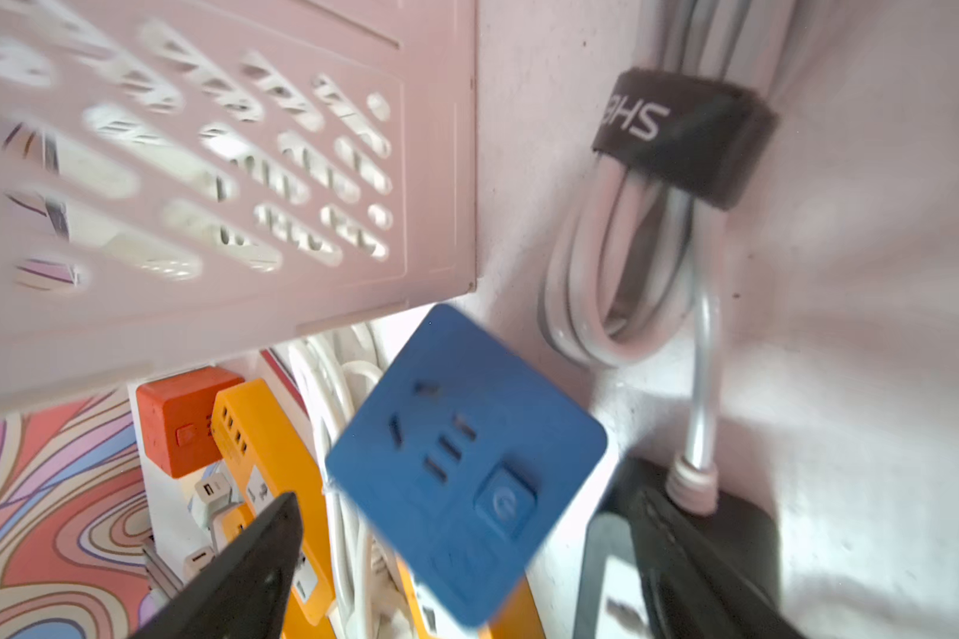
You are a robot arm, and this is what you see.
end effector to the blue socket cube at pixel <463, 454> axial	2.7 centimeters
